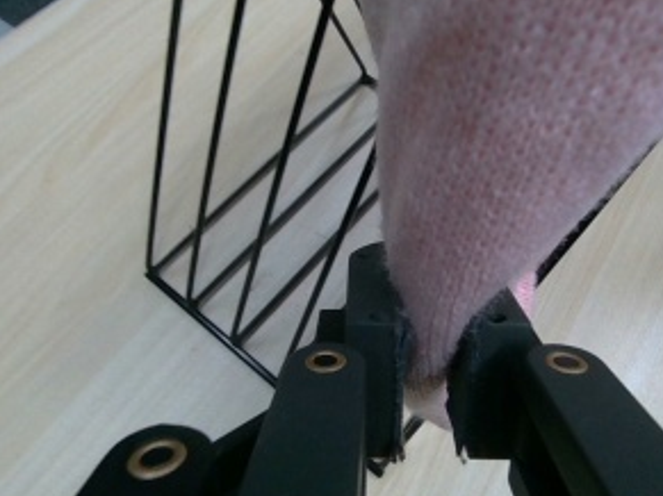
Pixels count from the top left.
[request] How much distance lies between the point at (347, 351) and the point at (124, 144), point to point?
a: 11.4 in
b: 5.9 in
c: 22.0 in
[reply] a
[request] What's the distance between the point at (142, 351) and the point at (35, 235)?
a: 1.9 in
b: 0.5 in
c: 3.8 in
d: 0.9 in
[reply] c
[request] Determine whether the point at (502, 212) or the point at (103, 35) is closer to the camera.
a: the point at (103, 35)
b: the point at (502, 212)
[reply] b
